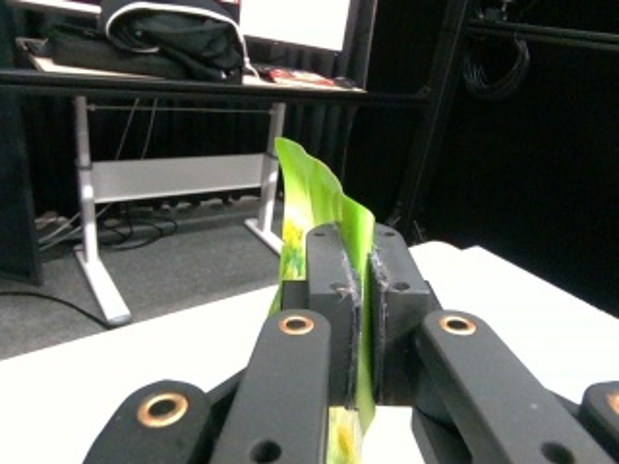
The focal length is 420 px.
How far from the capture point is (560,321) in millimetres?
459

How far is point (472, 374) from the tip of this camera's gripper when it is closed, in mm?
57

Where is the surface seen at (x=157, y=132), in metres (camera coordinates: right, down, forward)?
(-0.628, -0.412, 1.739)

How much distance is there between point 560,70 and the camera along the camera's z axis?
121.1cm

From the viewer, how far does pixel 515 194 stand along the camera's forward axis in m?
1.362

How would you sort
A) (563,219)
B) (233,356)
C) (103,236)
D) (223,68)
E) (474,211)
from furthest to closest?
(103,236) > (474,211) > (563,219) > (223,68) > (233,356)

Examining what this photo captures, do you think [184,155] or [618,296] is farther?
[184,155]

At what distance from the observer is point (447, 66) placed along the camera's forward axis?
4.538ft

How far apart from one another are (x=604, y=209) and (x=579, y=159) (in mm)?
159

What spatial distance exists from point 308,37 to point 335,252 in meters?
1.718

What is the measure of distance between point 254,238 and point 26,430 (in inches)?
65.44

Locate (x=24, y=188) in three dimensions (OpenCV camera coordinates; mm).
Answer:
(-744, -113, 1093)

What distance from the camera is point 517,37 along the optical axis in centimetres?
126.1

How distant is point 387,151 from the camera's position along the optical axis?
60.35 inches

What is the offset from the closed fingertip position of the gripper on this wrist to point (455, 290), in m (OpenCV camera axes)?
(0.160, 0.061, 0.375)

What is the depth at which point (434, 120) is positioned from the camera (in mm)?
1457

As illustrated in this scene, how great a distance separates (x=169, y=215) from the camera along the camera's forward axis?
1.991 metres

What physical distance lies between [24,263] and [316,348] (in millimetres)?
1398

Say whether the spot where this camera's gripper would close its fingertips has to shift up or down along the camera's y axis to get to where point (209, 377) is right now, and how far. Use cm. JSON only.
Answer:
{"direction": "down", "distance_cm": 10.6}

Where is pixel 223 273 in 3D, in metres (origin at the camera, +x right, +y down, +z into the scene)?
(-0.333, 0.161, 1.633)

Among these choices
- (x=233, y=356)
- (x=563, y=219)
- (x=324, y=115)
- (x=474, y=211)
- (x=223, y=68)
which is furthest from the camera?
(x=324, y=115)

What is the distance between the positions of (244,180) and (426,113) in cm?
80.5

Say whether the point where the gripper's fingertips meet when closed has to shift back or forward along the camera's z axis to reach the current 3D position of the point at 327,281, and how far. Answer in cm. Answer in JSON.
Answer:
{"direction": "back", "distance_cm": 3.0}

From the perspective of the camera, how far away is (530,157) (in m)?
1.306

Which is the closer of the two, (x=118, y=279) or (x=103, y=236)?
(x=118, y=279)

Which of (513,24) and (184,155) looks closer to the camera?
(513,24)

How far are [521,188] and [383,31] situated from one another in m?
0.671
